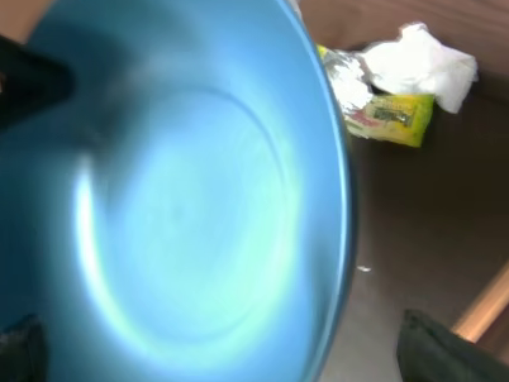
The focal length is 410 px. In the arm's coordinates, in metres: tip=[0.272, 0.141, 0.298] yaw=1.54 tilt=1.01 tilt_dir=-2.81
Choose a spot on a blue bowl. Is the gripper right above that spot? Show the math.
Blue bowl: at (170, 191)
Where the gripper would land: (292, 363)
Gap right in the picture ≈ -0.048 m
Gap up in the picture ≈ 0.071 m
Picture right, in the arm's axes = (cos(yaw), sin(yaw)) = (cos(1.54), sin(1.54)) = (0.031, 1.000)
Picture up, in the arm's axes = (-sin(yaw), cos(yaw)) = (-1.000, 0.031)
Move = gap right * picture right + gap up * picture up = -0.048 * (0.031, 1.000) + 0.071 * (-1.000, 0.031) = (-0.072, -0.046) m
Target = tip + move = (0.272, 0.141) + (-0.072, -0.046) = (0.200, 0.095) m
Length of the move = sqrt((-0.072)^2 + (-0.046)^2) = 0.085 m
Lined up (within 0.02 m)? 0.085 >= 0.02, so no
